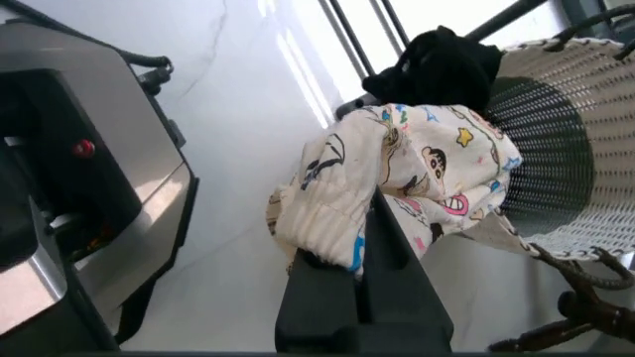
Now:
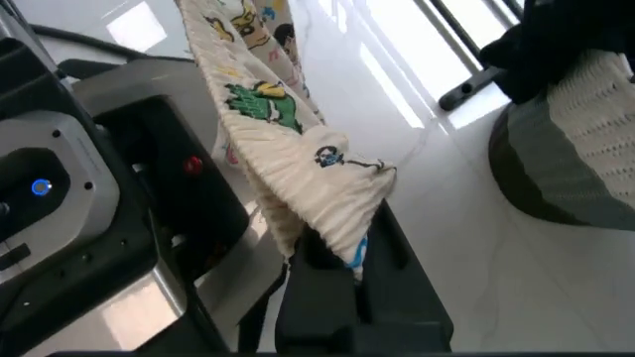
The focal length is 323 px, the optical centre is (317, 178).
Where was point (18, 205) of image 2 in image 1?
out of view
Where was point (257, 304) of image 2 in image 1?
[142, 287]
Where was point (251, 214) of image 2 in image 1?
[146, 199]
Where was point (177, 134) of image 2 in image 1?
[66, 112]
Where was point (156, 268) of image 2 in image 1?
[34, 255]
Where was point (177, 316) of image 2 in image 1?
[54, 301]
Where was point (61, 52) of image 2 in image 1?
out of view
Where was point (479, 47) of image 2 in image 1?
[376, 67]
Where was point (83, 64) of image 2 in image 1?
out of view
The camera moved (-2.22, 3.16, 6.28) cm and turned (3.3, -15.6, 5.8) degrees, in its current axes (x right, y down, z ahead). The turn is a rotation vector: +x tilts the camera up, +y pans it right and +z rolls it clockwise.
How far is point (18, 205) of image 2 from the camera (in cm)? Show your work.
Match in image 1: out of view, so can't triangulate
Depth ≈ 28.1 cm
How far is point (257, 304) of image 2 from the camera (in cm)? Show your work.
Match in image 1: (142, 287)
Lens distortion: small
With the camera's turn undone = (142, 287) rotated by (-3.3, 15.6, -5.8) degrees = (252, 308)
Disparity in x = 252 − 257 = -5 px, too small to triangulate
Depth ≈ 50.9 cm
